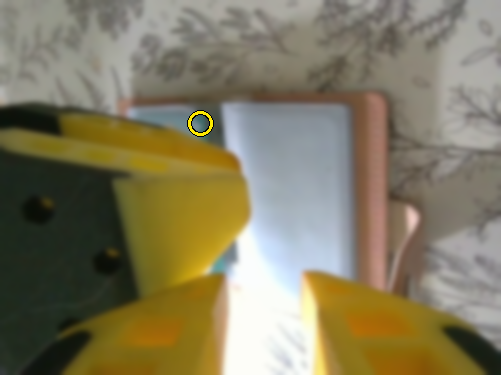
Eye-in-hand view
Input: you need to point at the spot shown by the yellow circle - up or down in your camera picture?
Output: up
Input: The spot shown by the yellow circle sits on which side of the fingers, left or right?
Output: left
